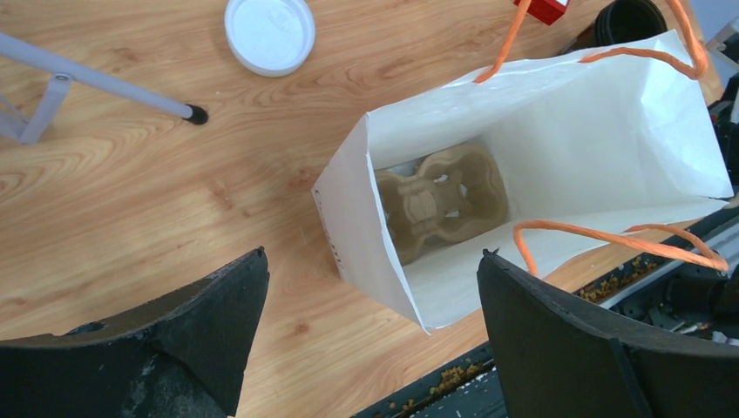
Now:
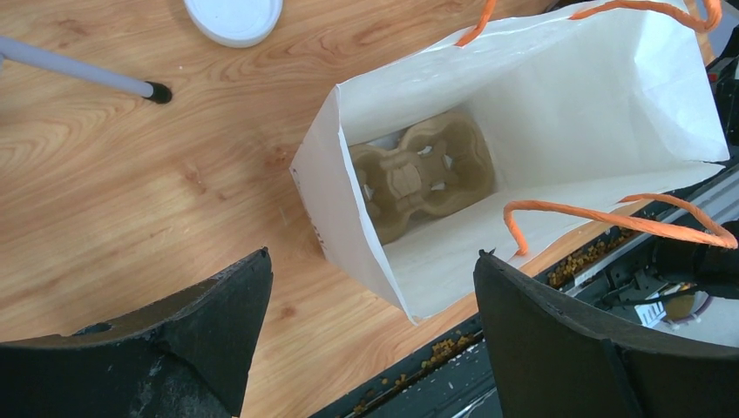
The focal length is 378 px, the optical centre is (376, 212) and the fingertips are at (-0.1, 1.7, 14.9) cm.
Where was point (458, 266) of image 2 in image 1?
[470, 285]
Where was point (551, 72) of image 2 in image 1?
[563, 109]
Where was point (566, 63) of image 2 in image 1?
[578, 101]
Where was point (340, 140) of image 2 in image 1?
[367, 161]
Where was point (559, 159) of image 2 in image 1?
[570, 191]
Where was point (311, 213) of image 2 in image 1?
[330, 232]
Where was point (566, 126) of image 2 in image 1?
[578, 160]
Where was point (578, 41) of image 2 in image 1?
[588, 82]
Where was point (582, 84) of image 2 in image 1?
[592, 121]
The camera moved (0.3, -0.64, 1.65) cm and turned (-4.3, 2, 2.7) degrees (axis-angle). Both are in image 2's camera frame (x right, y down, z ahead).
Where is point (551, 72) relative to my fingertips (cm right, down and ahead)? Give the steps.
In image 1: (563, 109)
Lens distortion: small
Corrected for the turn = (563, 109) rotated by (4.3, -2, -2.7) degrees = (545, 71)
Shift in x = 545 - 551 = -6 px, too small to triangulate
Depth ≈ 29.1 cm
Right of the camera ≈ 13.6 cm
Down from the camera ≈ -10.9 cm
Offset = (right, down, depth) - fingertips = (13.6, -10.9, 29.1) - (-0.1, 1.7, 14.9) = (13.7, -12.6, 14.2) cm
Would closing now pinch that exact spot? no
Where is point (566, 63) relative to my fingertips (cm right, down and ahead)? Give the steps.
In image 1: (578, 101)
Lens distortion: small
Corrected for the turn = (578, 101) rotated by (4.3, -2, -2.7) degrees = (560, 62)
Shift in x = 560 - 566 = -6 px, too small to triangulate
Depth ≈ 27.2 cm
Right of the camera ≈ 13.9 cm
Down from the camera ≈ -10.9 cm
Offset = (right, down, depth) - fingertips = (13.9, -10.9, 27.2) - (-0.1, 1.7, 14.9) = (14.0, -12.6, 12.3) cm
Would closing now pinch that exact spot? no
